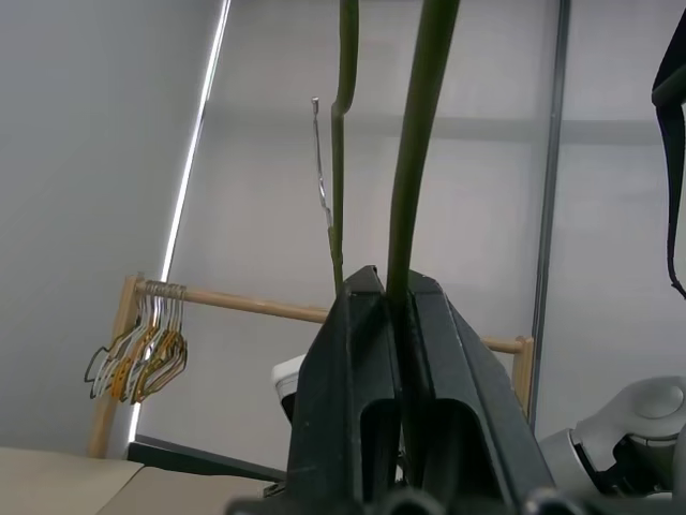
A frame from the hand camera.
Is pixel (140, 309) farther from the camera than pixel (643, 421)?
Yep.
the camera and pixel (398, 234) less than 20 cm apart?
Yep.
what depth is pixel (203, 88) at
143.3 cm.
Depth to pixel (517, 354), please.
72.5 cm.
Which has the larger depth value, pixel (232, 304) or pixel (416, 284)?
Pixel (232, 304).
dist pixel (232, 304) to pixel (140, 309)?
17.4 cm.
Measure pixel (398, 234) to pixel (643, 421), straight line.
31.2 cm.
